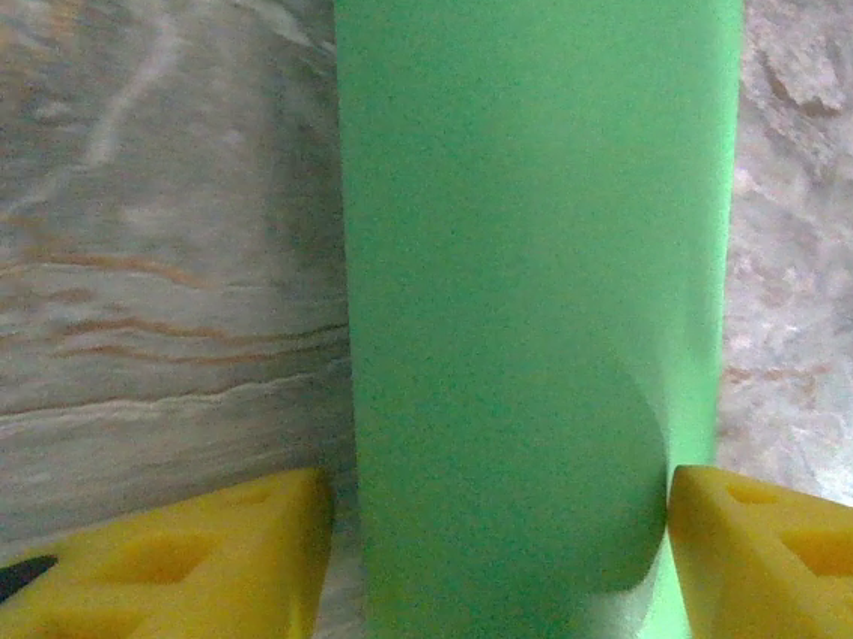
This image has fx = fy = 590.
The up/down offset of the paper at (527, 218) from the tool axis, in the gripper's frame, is 4.6 centimetres up.
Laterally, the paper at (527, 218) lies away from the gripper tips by 0.3 centimetres to the right.
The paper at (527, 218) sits 7.4 centimetres from the camera.
